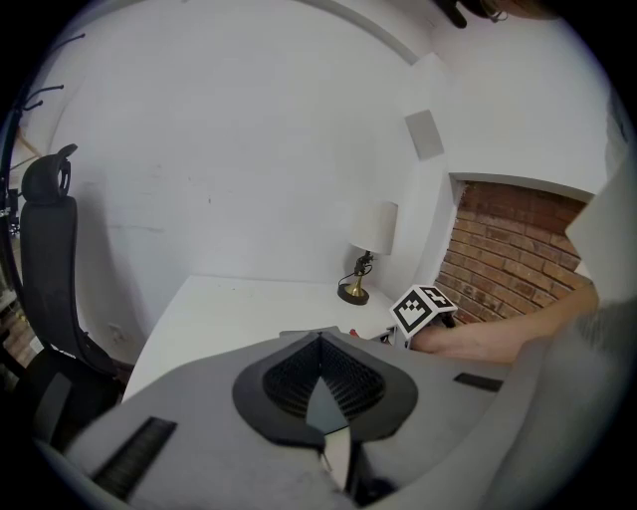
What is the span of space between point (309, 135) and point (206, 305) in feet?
2.05

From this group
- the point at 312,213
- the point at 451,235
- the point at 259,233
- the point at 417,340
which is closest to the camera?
the point at 417,340

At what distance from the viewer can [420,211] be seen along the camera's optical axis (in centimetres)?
65.1

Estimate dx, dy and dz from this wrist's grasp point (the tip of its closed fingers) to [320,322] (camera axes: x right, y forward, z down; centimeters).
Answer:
(-0.8, 29.3, 13.9)

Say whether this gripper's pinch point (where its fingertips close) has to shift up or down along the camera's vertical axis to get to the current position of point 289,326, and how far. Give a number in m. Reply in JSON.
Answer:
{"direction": "down", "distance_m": 0.131}

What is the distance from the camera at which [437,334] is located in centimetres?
17.9

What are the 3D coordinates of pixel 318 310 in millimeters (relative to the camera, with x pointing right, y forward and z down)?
(-9, 458, 177)

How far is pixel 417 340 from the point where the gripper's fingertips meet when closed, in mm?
179

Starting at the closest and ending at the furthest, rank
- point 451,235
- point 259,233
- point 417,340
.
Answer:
point 417,340 < point 259,233 < point 451,235

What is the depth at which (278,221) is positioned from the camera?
0.51m

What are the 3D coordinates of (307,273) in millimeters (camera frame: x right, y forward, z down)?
(-57, 611, 78)

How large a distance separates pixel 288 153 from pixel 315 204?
0.662 feet

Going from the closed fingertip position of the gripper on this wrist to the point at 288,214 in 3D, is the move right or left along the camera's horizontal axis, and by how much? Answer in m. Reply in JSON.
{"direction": "left", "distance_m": 0.123}

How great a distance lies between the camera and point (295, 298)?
19.36 inches

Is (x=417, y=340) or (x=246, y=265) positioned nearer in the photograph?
(x=417, y=340)

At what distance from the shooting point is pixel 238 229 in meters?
0.46

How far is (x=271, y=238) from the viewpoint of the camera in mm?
515

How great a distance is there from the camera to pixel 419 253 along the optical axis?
0.64 metres

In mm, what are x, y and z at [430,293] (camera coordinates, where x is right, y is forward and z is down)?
(185, 216, 65)

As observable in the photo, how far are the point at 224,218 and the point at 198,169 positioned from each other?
0.595 ft

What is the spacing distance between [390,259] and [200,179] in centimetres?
90.3

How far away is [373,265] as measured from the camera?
29.19 inches

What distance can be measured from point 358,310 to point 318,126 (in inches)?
26.90

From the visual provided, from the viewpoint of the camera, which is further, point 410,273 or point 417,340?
point 410,273

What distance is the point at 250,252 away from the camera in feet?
1.64

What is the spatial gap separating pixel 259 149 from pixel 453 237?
0.98 metres

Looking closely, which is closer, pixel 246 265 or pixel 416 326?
pixel 416 326
